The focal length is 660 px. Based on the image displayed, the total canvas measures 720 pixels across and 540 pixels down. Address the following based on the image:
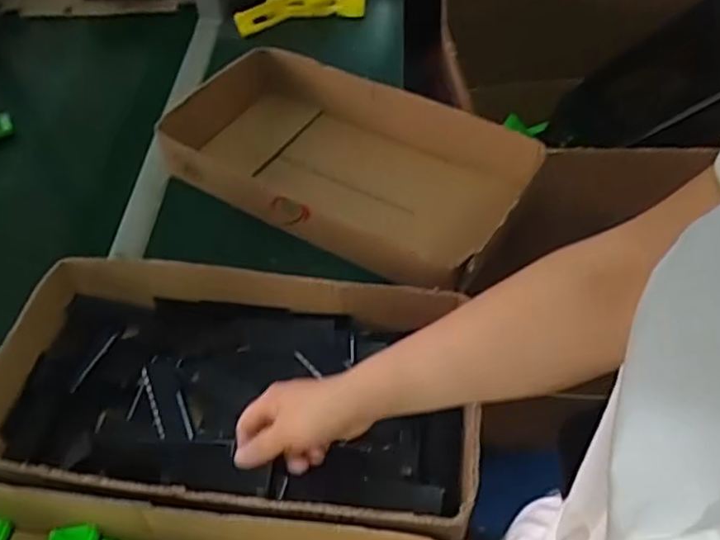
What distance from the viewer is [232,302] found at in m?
0.664

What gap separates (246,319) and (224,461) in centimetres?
14.7

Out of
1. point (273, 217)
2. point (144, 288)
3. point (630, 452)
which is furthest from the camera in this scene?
point (273, 217)

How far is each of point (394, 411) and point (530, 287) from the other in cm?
14.5

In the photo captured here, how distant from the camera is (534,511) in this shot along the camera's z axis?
0.429m

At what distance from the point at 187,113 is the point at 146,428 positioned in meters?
0.480

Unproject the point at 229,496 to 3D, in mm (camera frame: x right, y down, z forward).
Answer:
(-99, 171, 489)

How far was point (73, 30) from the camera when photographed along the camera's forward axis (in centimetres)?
137.3

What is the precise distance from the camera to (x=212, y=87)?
880mm

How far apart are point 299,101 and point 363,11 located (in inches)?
12.25

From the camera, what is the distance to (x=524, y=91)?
1337 millimetres

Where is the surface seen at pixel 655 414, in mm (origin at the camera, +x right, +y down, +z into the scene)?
(107, 53, 249)

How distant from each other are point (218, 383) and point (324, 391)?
161mm

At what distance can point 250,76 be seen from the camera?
86.7cm

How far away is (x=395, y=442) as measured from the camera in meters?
0.561

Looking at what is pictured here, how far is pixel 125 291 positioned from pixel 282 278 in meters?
0.177

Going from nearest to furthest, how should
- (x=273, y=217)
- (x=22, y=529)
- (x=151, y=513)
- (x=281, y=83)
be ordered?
(x=151, y=513), (x=22, y=529), (x=273, y=217), (x=281, y=83)

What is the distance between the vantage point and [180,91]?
1341 millimetres

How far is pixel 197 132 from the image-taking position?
3.082 ft

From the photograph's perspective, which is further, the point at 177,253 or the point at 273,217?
the point at 177,253

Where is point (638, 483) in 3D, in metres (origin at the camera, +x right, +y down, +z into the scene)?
(0.098, 0.075, 0.240)

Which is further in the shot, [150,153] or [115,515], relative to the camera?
[150,153]

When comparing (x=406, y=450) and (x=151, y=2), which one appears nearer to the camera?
(x=406, y=450)
